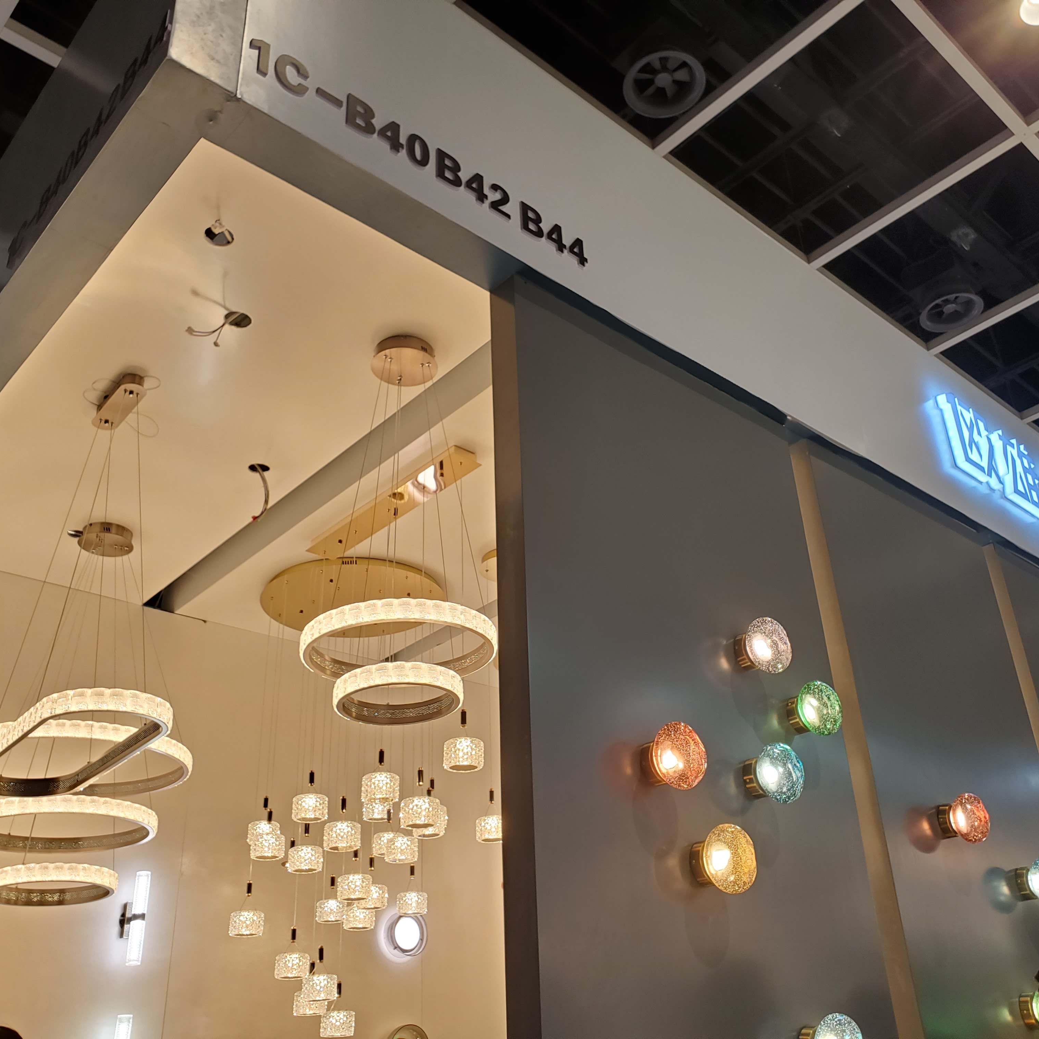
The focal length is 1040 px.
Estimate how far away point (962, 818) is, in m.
3.01
